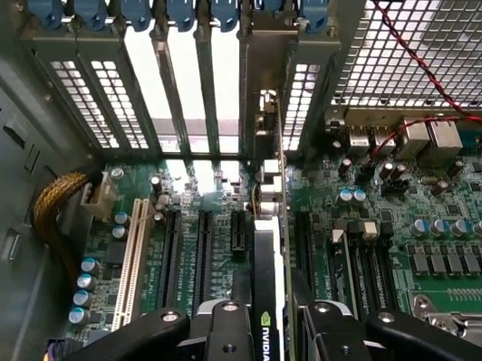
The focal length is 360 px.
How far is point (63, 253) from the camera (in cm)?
20.1
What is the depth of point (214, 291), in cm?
21.0
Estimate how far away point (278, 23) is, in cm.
16.3
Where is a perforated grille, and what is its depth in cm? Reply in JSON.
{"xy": [72, 80], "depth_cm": 18.8}
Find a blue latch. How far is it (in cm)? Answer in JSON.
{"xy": [135, 5], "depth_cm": 15.8}
